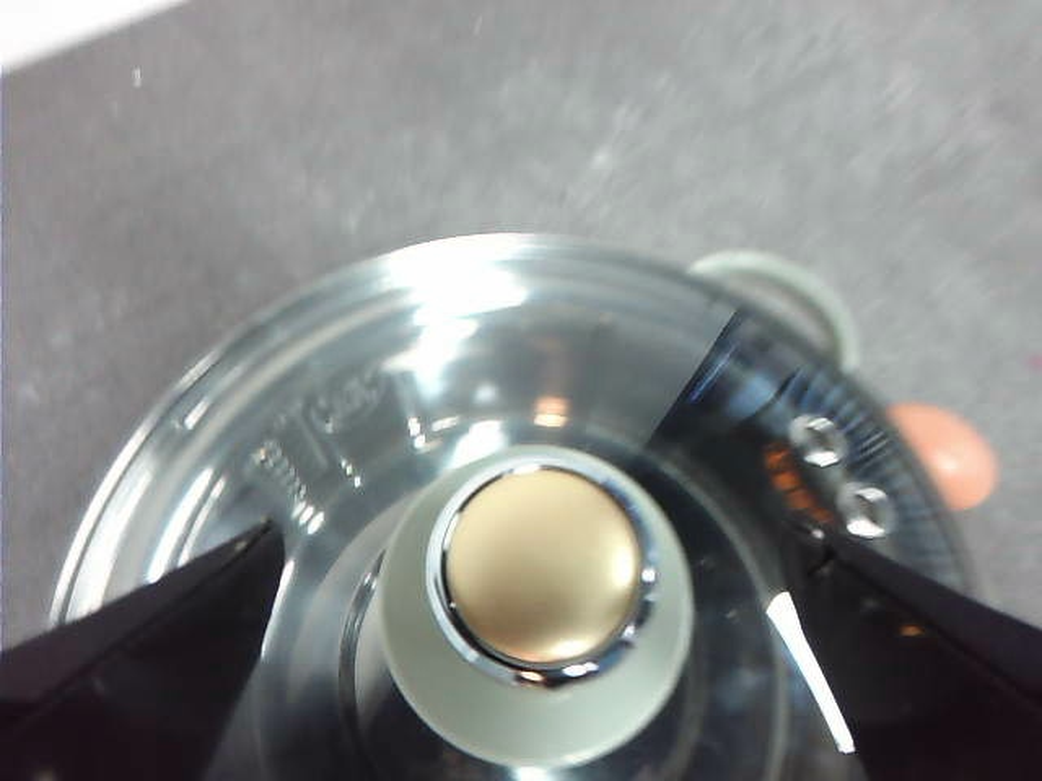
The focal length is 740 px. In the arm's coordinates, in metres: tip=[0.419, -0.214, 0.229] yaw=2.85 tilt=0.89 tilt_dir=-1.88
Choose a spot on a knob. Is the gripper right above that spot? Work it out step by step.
Knob: at (544, 610)
Where the gripper would land: (531, 568)
Gap right in the picture ≈ 0.002 m
Gap up in the picture ≈ -0.008 m
Picture right, in the arm's axes = (cos(yaw), sin(yaw)) = (cos(2.85), sin(2.85)) = (-0.958, 0.287)
Picture up, in the arm's axes = (-sin(yaw), cos(yaw)) = (-0.287, -0.958)
Move = gap right * picture right + gap up * picture up = 0.002 * (-0.958, 0.287) + (-0.008) * (-0.287, -0.958) = (0.000, 0.008) m
New position = tip + move = (0.419, -0.214) + (0.000, 0.008) = (0.419, -0.206) m
Length of the move = sqrt(0.000^2 + 0.008^2) = 0.008 m
Lined up (within 0.02 m)? 0.008 < 0.02, so yes
